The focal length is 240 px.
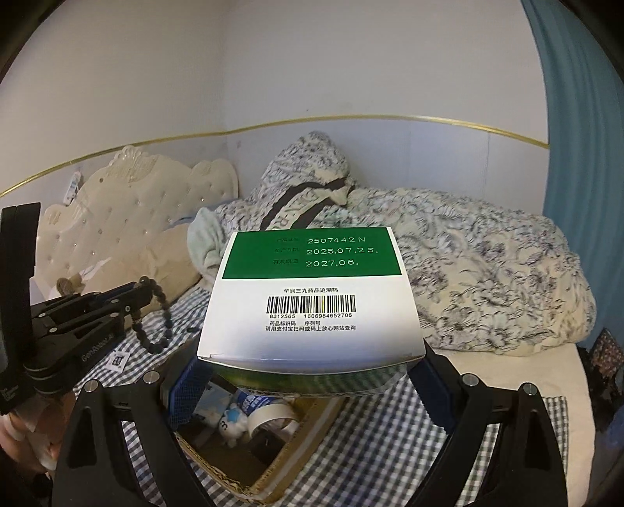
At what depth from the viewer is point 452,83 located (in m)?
0.738

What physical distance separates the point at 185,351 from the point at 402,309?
9.1 cm

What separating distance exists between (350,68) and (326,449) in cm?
150.7

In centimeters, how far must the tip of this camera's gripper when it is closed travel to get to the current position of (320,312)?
3.9

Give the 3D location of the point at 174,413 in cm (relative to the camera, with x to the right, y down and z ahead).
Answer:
(-4.7, 5.2, 6.1)

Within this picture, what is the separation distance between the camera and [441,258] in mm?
535

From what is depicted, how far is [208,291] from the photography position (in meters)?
0.727

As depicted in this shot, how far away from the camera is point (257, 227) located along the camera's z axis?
0.664 metres

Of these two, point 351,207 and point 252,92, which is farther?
point 252,92

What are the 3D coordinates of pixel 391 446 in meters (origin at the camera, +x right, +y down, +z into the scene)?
(0.132, 0.304, 0.296)

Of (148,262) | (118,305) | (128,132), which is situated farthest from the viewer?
(128,132)

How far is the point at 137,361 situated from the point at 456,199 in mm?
1025

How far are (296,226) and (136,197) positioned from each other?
1125 mm

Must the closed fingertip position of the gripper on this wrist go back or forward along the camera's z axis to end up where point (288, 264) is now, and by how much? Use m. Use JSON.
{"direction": "back", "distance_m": 0.018}

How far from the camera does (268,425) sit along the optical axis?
0.286 m

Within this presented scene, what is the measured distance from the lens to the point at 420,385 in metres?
0.083

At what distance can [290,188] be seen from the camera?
0.688 meters

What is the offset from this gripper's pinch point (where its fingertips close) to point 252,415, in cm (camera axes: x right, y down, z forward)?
(-8.9, 19.2, 16.9)

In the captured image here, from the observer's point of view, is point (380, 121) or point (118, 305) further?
point (380, 121)

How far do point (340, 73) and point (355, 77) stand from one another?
9.7 centimetres

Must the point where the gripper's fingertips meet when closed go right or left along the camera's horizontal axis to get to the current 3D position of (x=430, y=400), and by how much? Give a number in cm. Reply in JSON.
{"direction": "right", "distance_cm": 4.5}

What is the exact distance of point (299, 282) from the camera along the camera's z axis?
0.104m

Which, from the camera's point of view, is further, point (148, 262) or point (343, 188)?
point (343, 188)

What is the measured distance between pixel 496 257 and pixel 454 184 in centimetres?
57.0

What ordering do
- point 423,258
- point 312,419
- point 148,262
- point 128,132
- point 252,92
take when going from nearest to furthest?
1. point 312,419
2. point 423,258
3. point 148,262
4. point 128,132
5. point 252,92

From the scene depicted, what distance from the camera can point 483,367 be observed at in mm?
400

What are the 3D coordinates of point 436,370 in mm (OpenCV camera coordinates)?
(48, 41, 76)
